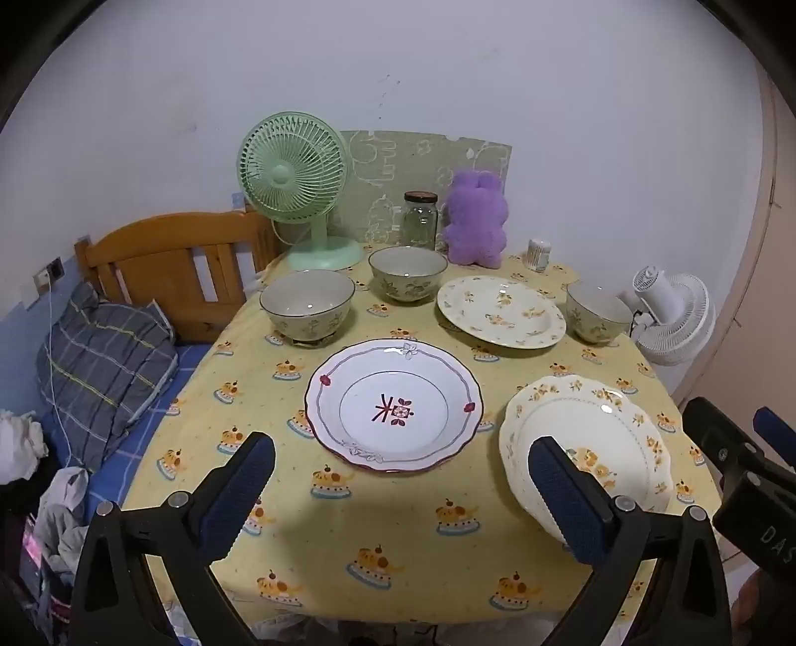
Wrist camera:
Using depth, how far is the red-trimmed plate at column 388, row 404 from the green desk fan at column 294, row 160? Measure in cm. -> 40.0cm
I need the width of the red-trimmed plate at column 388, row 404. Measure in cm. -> 17.2cm
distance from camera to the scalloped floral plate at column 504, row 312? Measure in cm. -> 47.9cm
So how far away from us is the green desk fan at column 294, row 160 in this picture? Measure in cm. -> 40.0cm
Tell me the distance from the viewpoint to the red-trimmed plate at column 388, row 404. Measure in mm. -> 320mm
